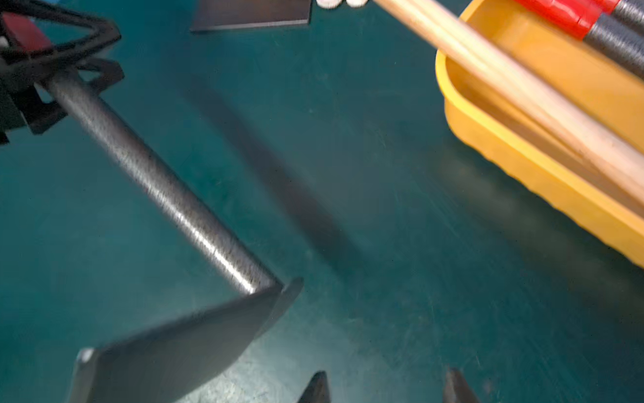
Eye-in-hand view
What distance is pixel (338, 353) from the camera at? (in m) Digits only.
0.260
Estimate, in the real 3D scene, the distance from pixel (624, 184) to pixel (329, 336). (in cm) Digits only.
24.2
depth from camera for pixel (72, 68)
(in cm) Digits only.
26.2
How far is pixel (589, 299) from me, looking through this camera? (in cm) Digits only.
22.5
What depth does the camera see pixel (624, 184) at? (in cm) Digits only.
19.7
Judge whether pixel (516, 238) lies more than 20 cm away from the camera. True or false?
true
